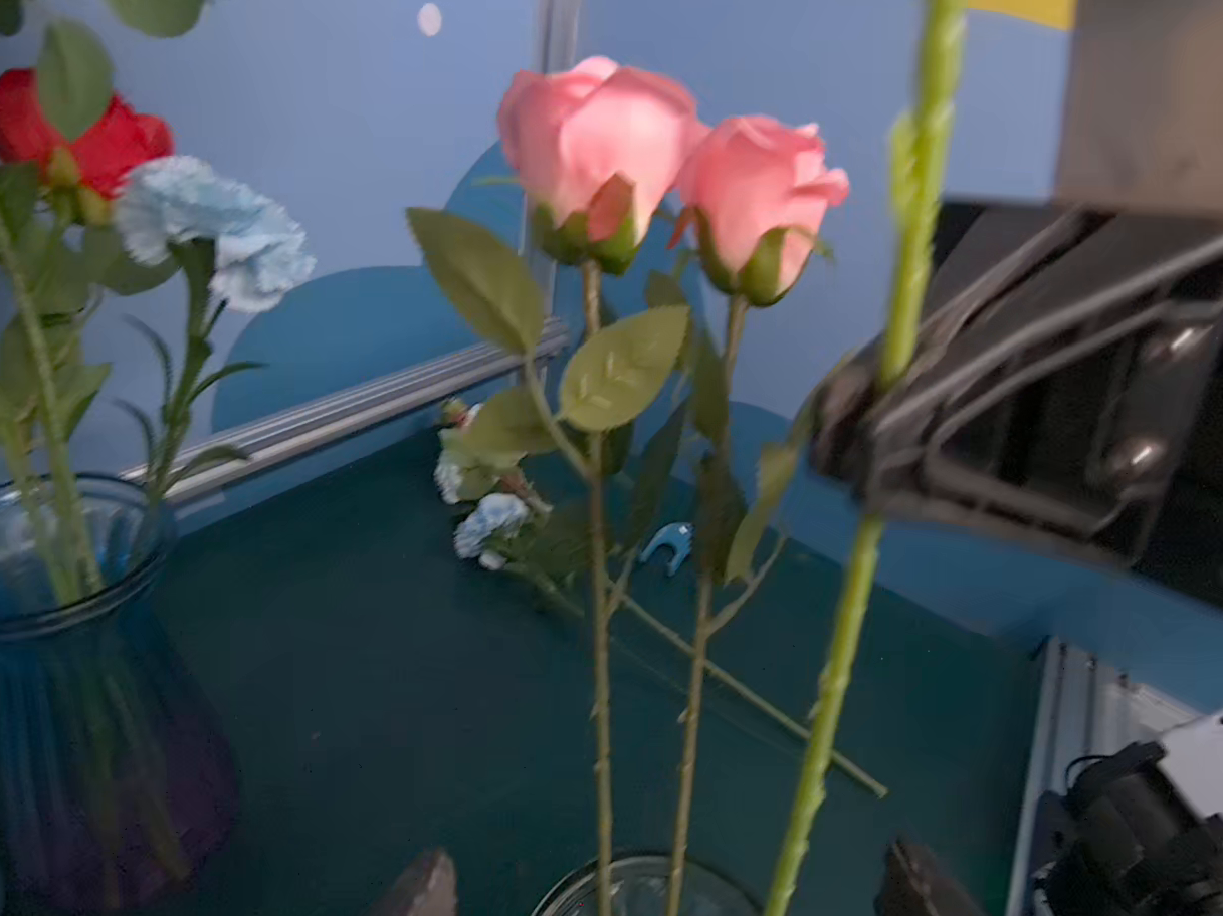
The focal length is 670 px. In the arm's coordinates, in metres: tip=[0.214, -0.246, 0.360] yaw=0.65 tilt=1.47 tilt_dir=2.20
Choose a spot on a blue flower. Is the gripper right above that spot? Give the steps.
Blue flower: pixel (181, 202)
Spot straight below the gripper: below the picture
Offset right in the picture ≈ -0.201 m
Offset up in the picture ≈ 0.232 m
Picture right, in the arm's axes = (cos(yaw), sin(yaw)) = (cos(0.65), sin(0.65)) = (0.796, 0.605)
Picture up, in the arm's axes = (-sin(yaw), cos(yaw)) = (-0.605, 0.796)
Move = offset right · picture right + offset up · picture up = -0.201 · (0.796, 0.605) + 0.232 · (-0.605, 0.796) = (-0.300, 0.063) m
New position = tip + move = (0.214, -0.246) + (-0.300, 0.063) = (-0.086, -0.183) m
Distance to move = √((-0.300)² + 0.063²) = 0.307 m
Lined up (within 0.02 m)? 0.307 ≥ 0.02, so no
